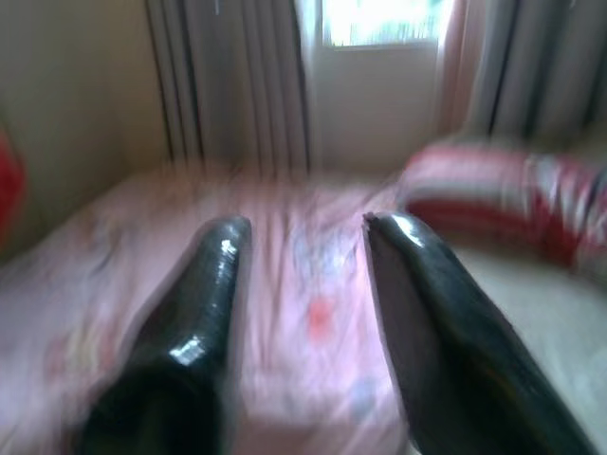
Q: Kindly provide the distance between pixel (249,205) and pixel (67,371). In mm, please.
A: 590
Q: depth from camera for pixel (67,371)
In mm, please.
A: 527
Q: Give an estimate of the distance between pixel (351,339) and pixel (451,66). In mm, please.
A: 985
Q: How far away from the viewer does pixel (451,66) sit? In mm, please.
A: 1191
Q: If you measured from the camera, would pixel (249,205) or pixel (25,371) be closer?
A: pixel (25,371)
Q: What depth would a depth sensor at the camera report for pixel (351,339)? In mm, please.
A: 609
Q: How far is pixel (25,371) located from pixel (315,30)? In mm, please.
A: 1207
